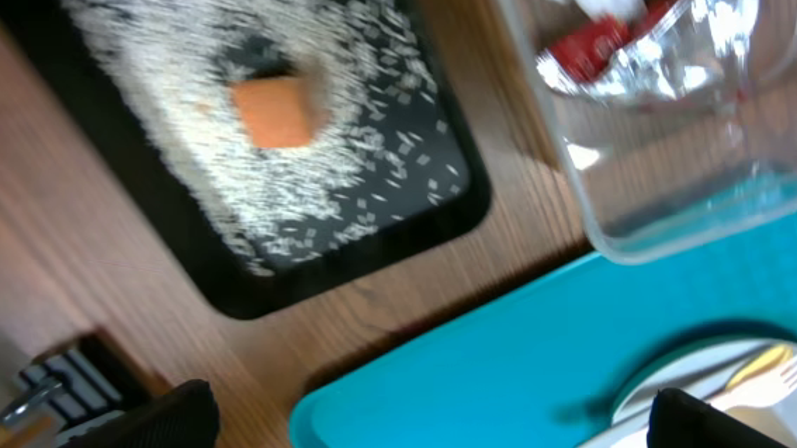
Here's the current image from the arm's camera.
Could you tell me the width of the red wrapper seen at (584,51) in centimetres? Answer: Approx. 2.2 cm.
Can you tell how far the red wrapper seen at (584,51) is from the camera in centimetres? Answer: Approx. 22.4 cm.
